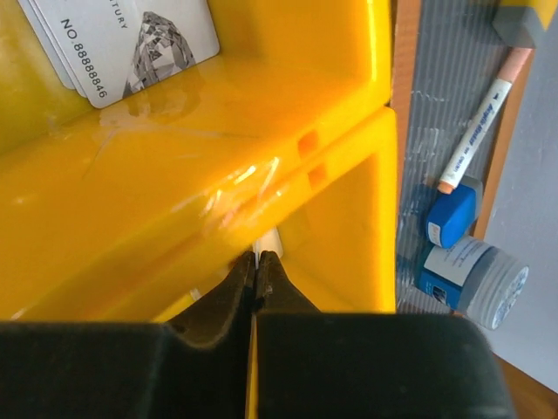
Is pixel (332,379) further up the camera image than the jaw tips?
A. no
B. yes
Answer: A
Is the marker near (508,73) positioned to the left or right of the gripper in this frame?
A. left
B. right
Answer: B
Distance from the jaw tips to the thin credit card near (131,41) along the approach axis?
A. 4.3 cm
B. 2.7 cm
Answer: A
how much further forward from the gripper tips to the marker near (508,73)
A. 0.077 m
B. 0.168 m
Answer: B
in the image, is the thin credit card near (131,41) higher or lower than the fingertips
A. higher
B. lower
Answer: A
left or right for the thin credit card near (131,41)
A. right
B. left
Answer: B
